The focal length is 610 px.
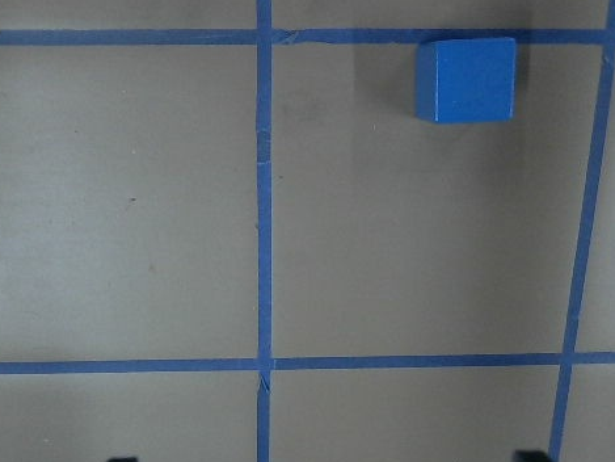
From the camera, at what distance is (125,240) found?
43.7 centimetres

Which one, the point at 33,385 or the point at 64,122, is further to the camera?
the point at 33,385

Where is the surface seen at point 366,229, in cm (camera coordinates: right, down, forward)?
(4.3, -0.1, 45.0)

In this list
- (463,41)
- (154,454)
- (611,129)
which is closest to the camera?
(463,41)

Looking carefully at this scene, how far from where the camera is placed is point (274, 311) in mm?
459

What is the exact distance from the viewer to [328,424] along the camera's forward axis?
1.597 ft

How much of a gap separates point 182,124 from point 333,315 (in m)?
0.180

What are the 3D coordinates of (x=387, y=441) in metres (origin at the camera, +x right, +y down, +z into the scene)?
(0.065, 0.171, 0.495)

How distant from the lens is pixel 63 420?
0.467 m

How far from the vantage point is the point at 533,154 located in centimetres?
44.6

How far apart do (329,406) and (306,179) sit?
0.600 ft

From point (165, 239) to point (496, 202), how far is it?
24.2cm

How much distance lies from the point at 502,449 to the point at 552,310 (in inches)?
4.92

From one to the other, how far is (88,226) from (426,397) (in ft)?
0.957

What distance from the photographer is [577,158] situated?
45.0cm

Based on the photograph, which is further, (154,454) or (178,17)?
(154,454)

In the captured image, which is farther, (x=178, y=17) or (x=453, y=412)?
(x=453, y=412)

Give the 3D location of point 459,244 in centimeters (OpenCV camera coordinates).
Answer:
(11.2, 1.0, 45.9)

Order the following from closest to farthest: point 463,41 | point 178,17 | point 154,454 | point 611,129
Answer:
point 463,41 < point 178,17 < point 611,129 < point 154,454

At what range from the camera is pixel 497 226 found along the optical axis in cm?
45.8

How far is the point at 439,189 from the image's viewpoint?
447mm

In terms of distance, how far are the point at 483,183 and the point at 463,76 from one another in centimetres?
9.6

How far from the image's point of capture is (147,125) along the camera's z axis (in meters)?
0.418
